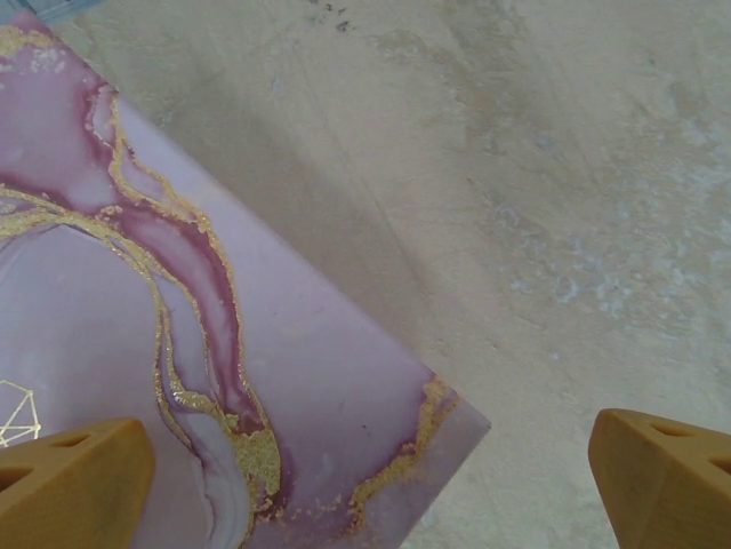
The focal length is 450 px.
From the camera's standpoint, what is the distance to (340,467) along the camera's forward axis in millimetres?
102

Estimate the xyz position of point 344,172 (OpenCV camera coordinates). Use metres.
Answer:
(-0.007, -0.041, 0.180)

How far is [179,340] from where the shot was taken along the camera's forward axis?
0.10 metres

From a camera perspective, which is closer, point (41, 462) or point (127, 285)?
point (41, 462)

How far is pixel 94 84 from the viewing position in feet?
0.34

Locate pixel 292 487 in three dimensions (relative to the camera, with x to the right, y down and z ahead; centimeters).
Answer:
(-1.6, 4.8, 10.1)

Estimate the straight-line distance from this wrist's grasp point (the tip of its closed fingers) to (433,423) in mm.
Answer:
15

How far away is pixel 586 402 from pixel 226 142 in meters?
0.17

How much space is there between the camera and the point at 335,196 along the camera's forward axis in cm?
17.8

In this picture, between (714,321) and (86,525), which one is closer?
(86,525)

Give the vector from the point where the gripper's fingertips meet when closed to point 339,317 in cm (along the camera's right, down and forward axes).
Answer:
(-0.7, -2.5, 1.1)

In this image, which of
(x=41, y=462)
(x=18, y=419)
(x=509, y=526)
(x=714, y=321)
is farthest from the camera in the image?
(x=714, y=321)

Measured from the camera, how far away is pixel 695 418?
0.582 feet

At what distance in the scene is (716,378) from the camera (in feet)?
0.59

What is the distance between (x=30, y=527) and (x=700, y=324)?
22.4cm

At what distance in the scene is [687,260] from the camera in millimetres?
188

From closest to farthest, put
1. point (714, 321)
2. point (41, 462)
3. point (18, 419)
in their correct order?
point (41, 462), point (18, 419), point (714, 321)

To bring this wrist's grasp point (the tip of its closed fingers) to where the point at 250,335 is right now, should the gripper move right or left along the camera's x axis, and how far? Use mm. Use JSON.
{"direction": "left", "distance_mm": 28}

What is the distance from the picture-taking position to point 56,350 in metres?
0.10

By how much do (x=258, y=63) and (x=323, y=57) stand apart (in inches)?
1.07

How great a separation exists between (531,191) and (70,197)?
0.533 ft

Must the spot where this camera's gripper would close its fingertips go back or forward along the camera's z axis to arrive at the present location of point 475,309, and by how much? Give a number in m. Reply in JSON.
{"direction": "forward", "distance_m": 0.082}

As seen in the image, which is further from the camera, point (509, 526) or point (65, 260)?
point (509, 526)

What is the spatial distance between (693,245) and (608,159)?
0.169 ft

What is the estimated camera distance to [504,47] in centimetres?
19.6

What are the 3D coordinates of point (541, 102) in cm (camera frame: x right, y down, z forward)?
(7.9, -7.5, 19.4)

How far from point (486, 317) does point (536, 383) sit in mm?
32
